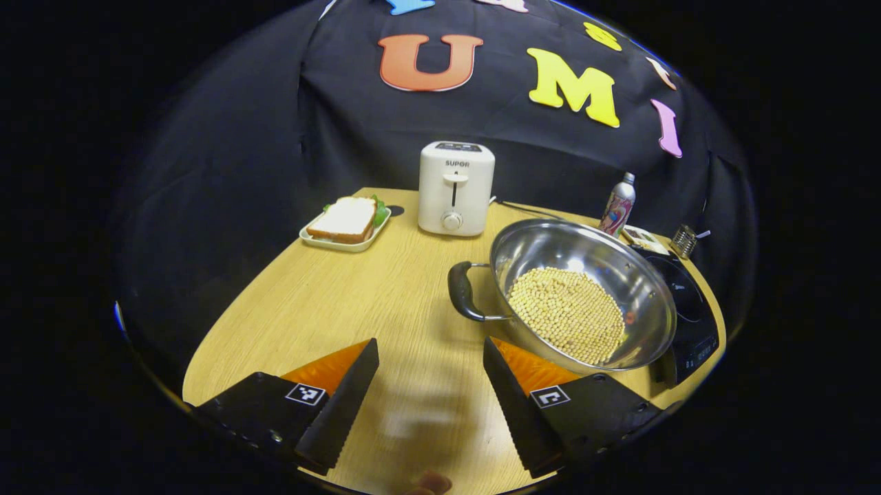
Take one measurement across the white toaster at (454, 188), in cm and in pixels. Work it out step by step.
Physical size: about 10.8 cm
Edge pixels: (419, 185), (490, 191)
Size in the image = sqrt((490 - 419)^2 + (191 - 185)^2) = 71 px
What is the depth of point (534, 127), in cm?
49.2
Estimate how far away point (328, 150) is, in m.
0.53
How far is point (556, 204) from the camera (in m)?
0.62
